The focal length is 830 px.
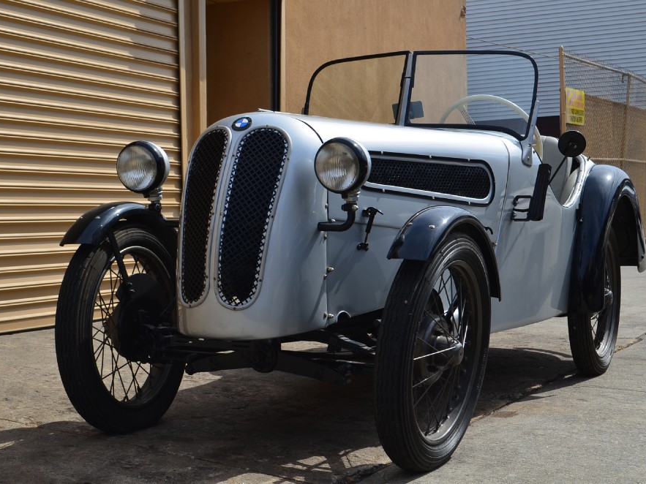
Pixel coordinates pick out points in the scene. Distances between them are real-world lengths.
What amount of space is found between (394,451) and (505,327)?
54.3 inches

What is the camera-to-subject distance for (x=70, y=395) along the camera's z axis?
11.5 ft

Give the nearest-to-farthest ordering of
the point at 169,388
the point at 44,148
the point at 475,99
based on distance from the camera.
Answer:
the point at 169,388 → the point at 475,99 → the point at 44,148

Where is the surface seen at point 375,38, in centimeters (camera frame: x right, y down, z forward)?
(69, -267, 1081)

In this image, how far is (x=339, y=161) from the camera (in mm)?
3100

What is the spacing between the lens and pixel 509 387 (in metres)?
4.60

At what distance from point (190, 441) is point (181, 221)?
0.95 metres

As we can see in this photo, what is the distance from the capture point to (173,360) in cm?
356

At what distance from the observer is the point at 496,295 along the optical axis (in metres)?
3.65

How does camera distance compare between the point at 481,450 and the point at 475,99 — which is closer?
the point at 481,450

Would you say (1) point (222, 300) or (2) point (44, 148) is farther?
(2) point (44, 148)

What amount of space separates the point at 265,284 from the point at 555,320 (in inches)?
180

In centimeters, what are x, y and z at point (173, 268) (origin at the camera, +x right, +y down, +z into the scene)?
(-73, 13, 402)

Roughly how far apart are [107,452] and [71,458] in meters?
0.14

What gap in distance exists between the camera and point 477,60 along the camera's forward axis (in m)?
5.00

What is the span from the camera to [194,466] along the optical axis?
10.5 ft

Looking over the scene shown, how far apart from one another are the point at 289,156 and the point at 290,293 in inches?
21.2

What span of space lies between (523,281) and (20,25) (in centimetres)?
437

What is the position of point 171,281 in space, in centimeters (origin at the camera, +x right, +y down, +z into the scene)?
(-73, 19, 400)

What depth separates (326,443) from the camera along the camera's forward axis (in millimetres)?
3523

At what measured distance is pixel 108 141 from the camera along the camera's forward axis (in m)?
7.09

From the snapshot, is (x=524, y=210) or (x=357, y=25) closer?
(x=524, y=210)

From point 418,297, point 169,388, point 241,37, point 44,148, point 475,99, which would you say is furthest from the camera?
point 241,37
